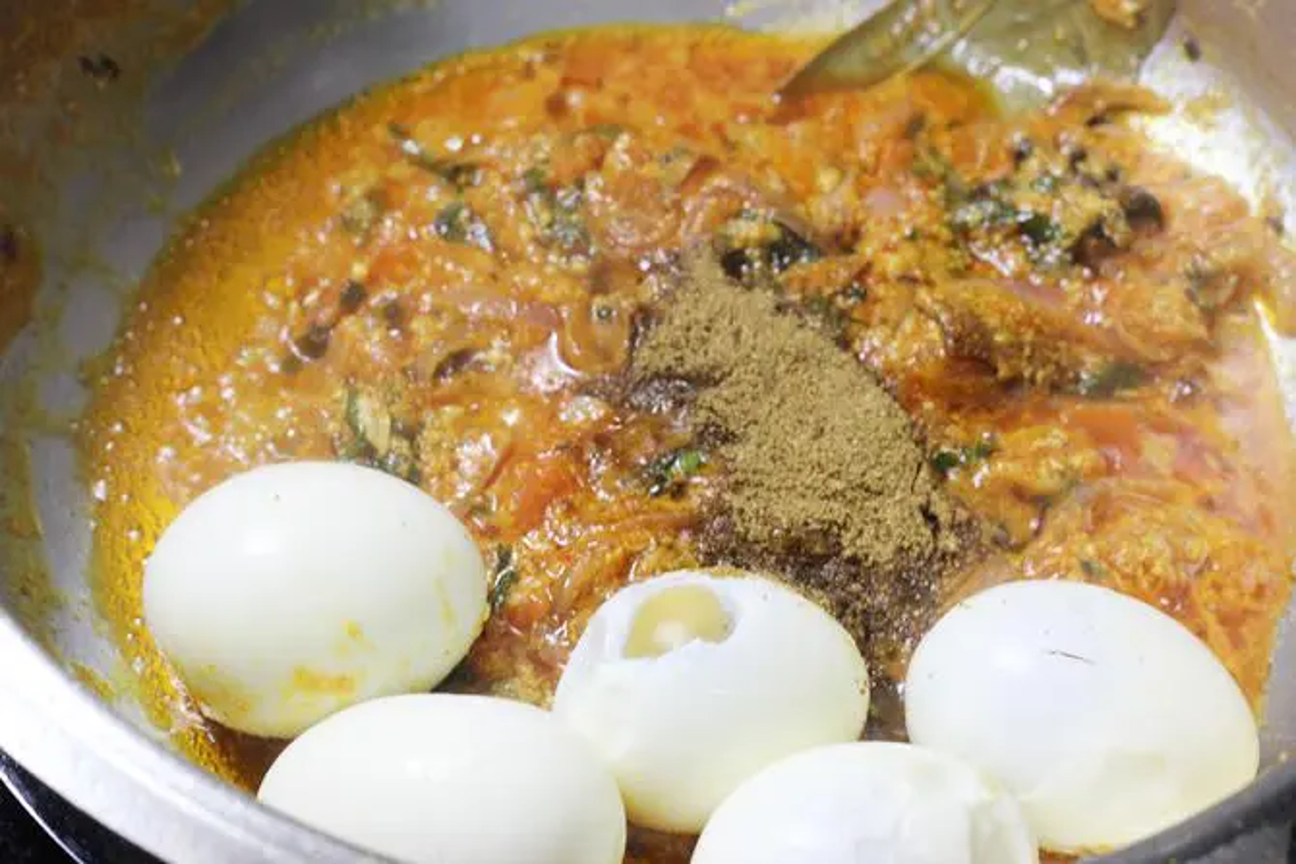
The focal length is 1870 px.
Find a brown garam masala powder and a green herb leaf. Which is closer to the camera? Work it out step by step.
Brown garam masala powder: at (805, 459), depth ≈ 32.7 cm
Green herb leaf: at (434, 163), depth ≈ 38.7 cm
Compare the depths: 32.7 < 38.7
Answer: brown garam masala powder
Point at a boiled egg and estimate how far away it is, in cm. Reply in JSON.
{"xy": [1084, 710], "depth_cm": 27.9}
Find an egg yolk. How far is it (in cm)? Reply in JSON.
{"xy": [676, 621], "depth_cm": 28.5}
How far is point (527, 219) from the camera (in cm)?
37.3
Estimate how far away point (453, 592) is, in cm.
29.8
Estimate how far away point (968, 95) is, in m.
0.410
